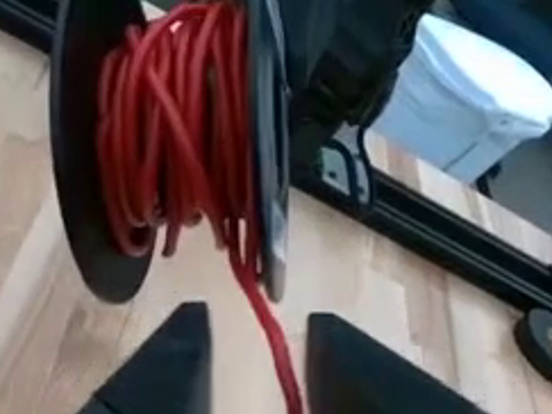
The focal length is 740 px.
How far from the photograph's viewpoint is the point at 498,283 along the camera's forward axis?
0.726m

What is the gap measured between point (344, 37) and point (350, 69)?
29mm

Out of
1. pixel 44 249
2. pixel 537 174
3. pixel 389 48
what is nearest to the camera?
pixel 44 249

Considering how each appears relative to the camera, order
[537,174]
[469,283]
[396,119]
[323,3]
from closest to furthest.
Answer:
1. [323,3]
2. [469,283]
3. [396,119]
4. [537,174]

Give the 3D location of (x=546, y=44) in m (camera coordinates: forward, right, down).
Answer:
(2.717, 0.941, -0.573)

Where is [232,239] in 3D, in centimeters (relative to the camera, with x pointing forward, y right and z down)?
(12.4, -0.8, 0.6)

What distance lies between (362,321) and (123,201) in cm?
47.9

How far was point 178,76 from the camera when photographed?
0.386 ft

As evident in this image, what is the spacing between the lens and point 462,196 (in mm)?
840

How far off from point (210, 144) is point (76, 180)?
0.023 metres

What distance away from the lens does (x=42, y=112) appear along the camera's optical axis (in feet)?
1.767

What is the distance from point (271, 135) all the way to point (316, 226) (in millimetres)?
527

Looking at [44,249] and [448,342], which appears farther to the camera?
[448,342]

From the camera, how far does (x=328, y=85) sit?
60.9cm

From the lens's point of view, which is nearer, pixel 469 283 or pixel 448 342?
pixel 448 342

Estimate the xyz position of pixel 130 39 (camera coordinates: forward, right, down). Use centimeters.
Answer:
(12.3, -2.5, -2.8)

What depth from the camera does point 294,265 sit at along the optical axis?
1.924 ft

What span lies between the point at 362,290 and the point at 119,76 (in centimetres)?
51.0

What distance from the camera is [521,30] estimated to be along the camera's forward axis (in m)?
2.688

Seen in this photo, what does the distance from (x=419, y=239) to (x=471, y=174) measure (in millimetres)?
1312

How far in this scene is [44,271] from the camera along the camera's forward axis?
436 millimetres

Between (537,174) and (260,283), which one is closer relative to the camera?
(260,283)

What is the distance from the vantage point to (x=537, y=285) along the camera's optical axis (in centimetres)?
76.9
